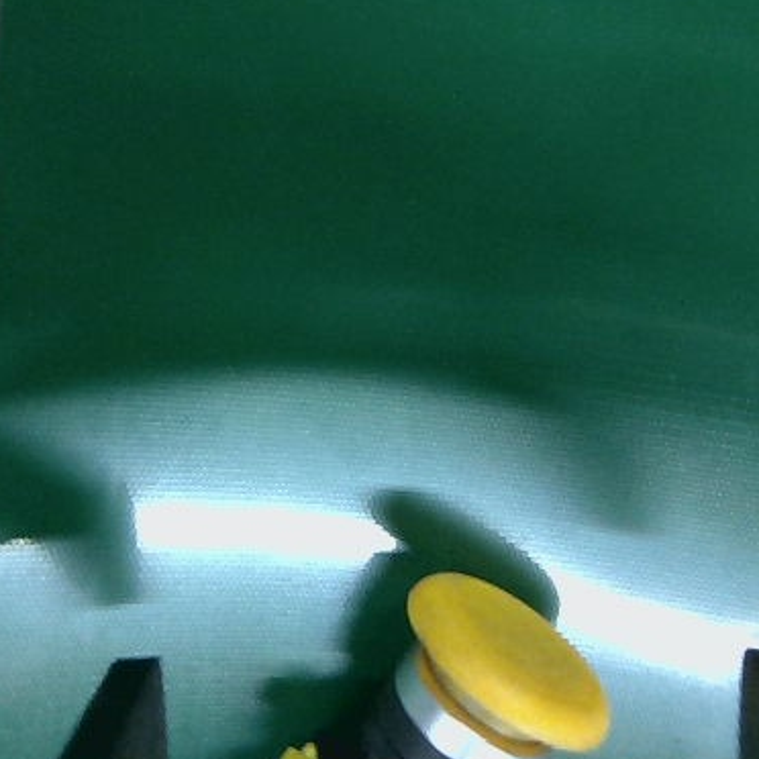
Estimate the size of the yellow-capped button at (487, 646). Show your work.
Real size ≈ 3.9 cm
Edges: (422, 581), (588, 747)
Size in the image = √((588 − 422)² + (747 − 581)²) = 235 px
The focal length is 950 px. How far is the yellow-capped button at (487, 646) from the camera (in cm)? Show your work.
Depth = focal length × real size ÷ size in the image = 950 × 3.9 ÷ 235 = 15.8 cm
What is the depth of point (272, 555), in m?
0.166
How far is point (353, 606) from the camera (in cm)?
17.0
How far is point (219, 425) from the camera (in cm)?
16.0
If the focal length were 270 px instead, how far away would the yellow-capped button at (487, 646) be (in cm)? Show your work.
Depth = focal length × real size ÷ size in the image = 270 × 3.9 ÷ 235 = 4.5 cm
